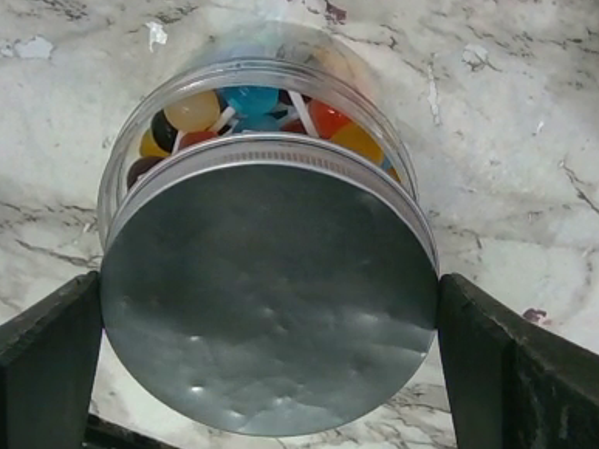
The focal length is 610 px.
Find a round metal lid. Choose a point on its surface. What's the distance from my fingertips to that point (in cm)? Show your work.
Where the fingertips would meet: pixel (278, 290), depth ≈ 14.9 cm
Round metal lid: pixel (271, 268), depth ≈ 13.8 cm
Forward = object depth − fingertip depth = 13.8 − 14.9 = -1.1 cm
Right of the fingertips ≈ -0.1 cm
Down from the fingertips ≈ -0.6 cm
Total distance = √(forward² + right² + down²) = √((-1.1)² + (-0.1)² + (-0.6)²) = 1.3 cm
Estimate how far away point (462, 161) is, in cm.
20.7
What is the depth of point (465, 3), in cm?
18.4
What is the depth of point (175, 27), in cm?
19.3
